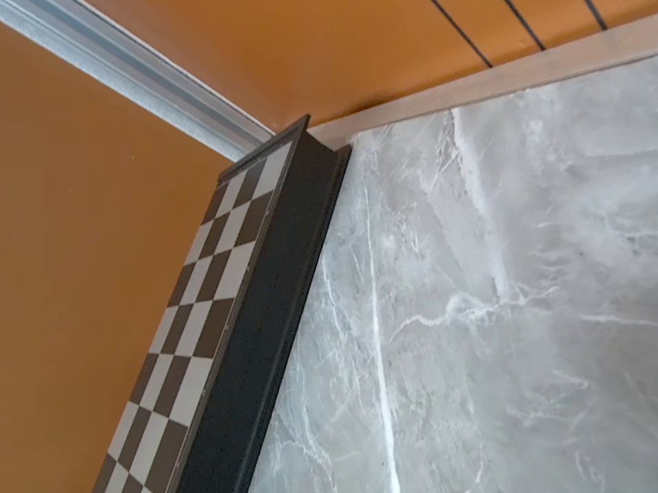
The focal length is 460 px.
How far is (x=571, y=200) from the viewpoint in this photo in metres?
0.16

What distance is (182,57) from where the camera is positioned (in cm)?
47.9

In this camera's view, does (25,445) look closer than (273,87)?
No

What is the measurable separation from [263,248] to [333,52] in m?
0.15

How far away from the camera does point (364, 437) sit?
20.3 centimetres

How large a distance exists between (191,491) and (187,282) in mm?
165

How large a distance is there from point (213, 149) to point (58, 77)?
14.8cm

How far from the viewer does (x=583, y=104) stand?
176 millimetres

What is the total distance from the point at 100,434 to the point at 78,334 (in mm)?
99

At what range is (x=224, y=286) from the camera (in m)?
0.31

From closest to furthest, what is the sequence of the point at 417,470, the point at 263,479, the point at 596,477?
the point at 596,477 < the point at 417,470 < the point at 263,479

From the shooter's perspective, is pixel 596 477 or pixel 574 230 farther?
pixel 574 230

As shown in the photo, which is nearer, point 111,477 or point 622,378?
point 622,378

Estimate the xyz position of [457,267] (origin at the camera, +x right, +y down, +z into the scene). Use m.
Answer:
(0.058, 0.009, 0.198)

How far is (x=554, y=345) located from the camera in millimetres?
144

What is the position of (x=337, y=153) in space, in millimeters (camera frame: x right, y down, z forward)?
(9, -62, 336)

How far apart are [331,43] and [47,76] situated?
0.994 feet

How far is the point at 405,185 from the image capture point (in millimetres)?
259

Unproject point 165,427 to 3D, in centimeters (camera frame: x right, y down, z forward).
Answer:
(-9.5, 10.2, 29.6)

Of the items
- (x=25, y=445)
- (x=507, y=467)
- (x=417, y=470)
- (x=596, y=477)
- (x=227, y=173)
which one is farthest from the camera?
(x=25, y=445)

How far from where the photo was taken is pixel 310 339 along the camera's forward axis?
27.5 cm

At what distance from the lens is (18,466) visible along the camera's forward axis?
48.6 cm

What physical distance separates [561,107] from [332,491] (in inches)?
7.32
